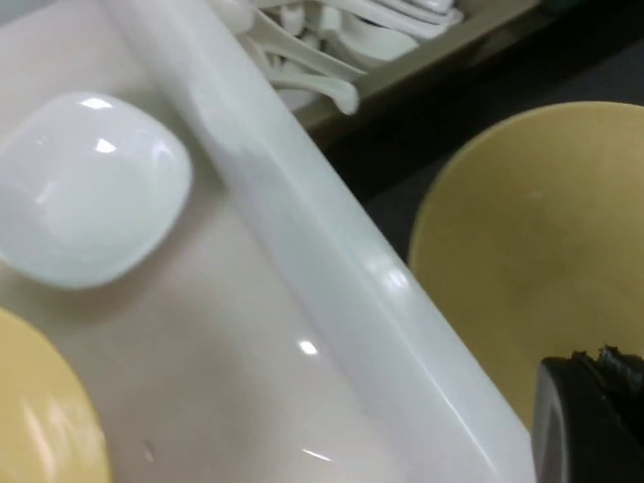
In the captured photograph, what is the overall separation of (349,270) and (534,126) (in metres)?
0.16

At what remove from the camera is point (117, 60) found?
0.48m

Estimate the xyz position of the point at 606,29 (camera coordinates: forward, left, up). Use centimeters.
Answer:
(46.4, -22.2, 16.6)

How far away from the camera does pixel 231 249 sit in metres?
0.41

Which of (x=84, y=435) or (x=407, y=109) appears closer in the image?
(x=84, y=435)

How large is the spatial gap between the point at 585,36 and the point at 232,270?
323 millimetres

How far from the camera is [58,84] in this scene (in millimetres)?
473

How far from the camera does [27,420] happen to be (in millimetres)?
330

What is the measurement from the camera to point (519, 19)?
372mm

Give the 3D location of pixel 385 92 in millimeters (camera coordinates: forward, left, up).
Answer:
(349, -37, 86)

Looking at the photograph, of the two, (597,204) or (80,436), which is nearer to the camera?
(80,436)

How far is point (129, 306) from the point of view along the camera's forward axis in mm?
395

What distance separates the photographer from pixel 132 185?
1.362 ft

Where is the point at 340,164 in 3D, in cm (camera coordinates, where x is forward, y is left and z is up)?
(42.1, -1.3, 5.3)

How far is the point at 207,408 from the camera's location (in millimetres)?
365

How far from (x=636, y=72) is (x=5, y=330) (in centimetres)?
44.9

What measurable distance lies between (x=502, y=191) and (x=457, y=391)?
0.544ft

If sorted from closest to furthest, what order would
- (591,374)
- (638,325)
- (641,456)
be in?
(641,456) → (591,374) → (638,325)

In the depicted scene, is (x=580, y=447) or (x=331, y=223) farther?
(x=331, y=223)

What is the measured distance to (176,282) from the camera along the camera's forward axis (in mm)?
400

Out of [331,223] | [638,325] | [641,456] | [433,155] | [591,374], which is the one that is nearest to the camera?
[641,456]

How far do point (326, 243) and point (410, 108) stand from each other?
0.21m
